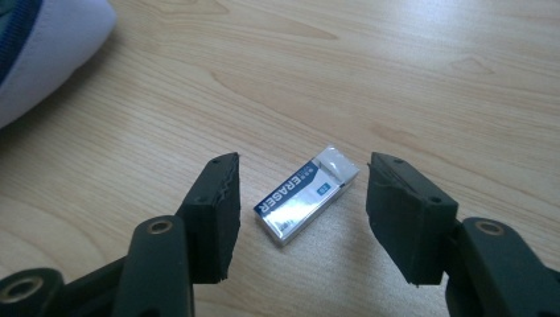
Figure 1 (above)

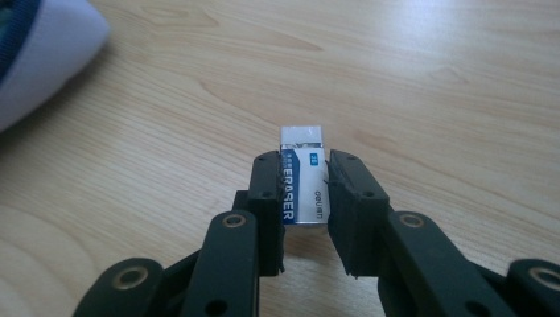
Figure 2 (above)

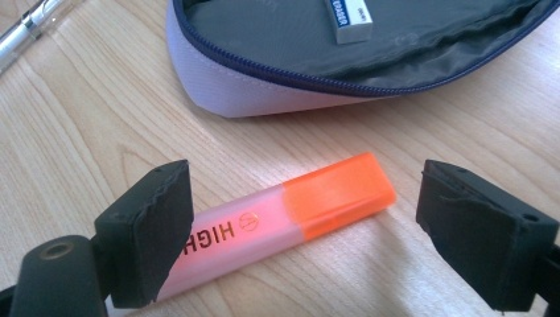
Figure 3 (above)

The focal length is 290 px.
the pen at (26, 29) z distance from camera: 172 mm
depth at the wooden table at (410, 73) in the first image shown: 153 mm
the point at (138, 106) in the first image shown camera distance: 151 mm
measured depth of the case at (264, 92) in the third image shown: 116 mm
